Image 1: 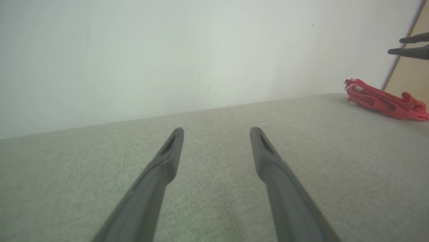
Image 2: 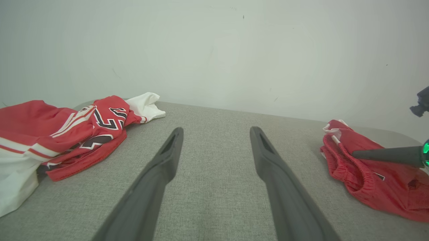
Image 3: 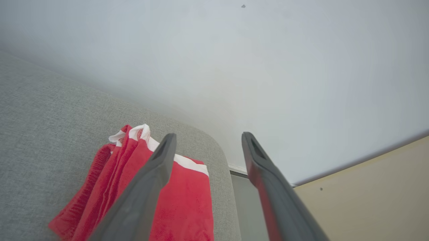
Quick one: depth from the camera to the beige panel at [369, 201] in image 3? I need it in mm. 672
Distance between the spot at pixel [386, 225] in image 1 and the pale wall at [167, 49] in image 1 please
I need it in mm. 440
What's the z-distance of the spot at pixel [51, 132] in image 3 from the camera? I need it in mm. 177
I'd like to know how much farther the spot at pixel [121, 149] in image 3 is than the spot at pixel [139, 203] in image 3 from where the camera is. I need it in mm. 99
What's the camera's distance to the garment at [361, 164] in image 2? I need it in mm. 226
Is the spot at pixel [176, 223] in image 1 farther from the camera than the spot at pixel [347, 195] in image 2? No.
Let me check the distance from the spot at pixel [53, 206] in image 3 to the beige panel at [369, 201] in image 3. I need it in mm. 1006
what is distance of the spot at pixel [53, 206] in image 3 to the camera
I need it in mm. 143
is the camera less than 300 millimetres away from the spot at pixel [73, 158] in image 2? Yes.
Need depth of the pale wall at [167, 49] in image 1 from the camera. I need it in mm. 388
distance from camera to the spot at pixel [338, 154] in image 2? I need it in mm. 260
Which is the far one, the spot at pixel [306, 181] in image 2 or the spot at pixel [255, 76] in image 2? spot at pixel [255, 76] in image 2
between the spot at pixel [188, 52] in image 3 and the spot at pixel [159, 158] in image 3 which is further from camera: spot at pixel [188, 52] in image 3
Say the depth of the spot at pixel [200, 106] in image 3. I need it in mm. 451
